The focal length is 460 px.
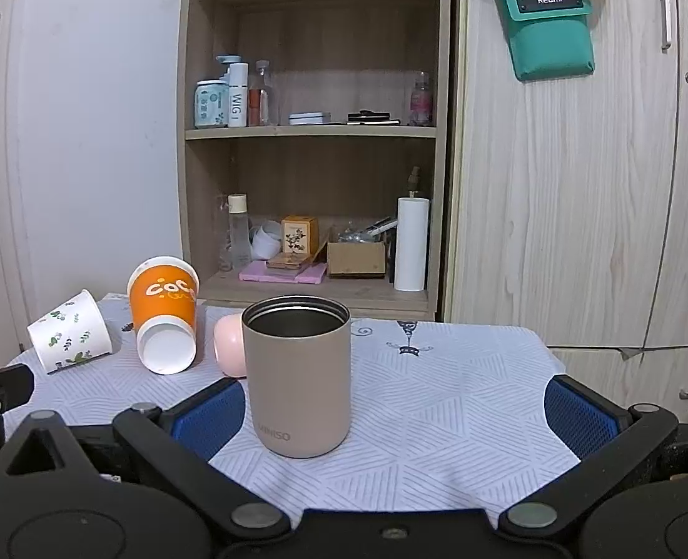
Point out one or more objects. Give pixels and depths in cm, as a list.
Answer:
- pink cup [229,352]: 40.7 cm
- white leaf-print paper cup [69,332]: 40.8 cm
- white patterned cloth [450,406]: 38.3 cm
- orange paper cup [163,313]: 42.5 cm
- beige tumbler [298,376]: 29.5 cm

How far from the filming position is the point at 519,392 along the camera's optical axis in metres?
0.399

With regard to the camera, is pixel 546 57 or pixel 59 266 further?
pixel 59 266

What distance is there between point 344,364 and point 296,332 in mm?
48

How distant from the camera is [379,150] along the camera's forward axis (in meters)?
1.015

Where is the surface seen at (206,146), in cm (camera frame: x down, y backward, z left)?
(-26.5, -88.7, 28.2)

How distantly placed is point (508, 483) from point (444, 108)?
605 millimetres

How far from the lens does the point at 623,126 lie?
61.8cm

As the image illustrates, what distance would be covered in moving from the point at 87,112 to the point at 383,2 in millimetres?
907

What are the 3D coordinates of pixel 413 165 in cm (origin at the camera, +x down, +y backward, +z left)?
(-25.5, -101.2, -15.3)

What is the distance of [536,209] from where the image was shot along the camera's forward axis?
0.685 metres

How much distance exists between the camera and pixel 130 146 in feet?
3.919

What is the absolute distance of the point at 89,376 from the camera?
40.9 cm

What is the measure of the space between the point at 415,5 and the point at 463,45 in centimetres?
35.4

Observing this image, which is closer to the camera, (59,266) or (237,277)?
(237,277)

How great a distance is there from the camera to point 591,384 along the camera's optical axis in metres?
0.760

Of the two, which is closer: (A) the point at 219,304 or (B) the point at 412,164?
(A) the point at 219,304

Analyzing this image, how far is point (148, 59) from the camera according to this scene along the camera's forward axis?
111.5 cm
